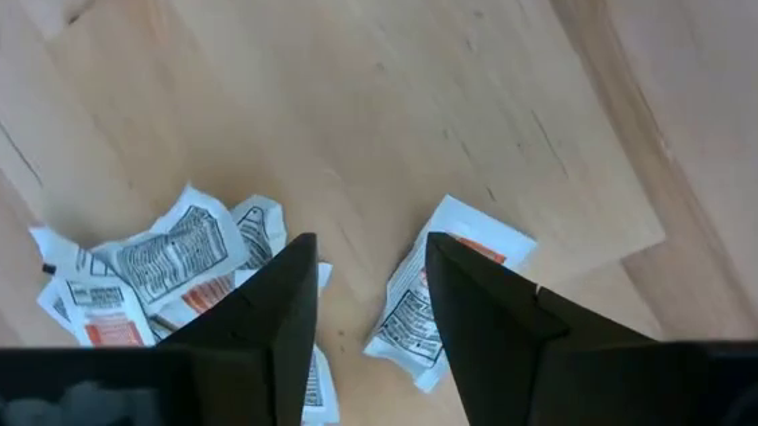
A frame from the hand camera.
The separation between the fingertips and the thin white packet at 188,251 measures 6.3 cm.
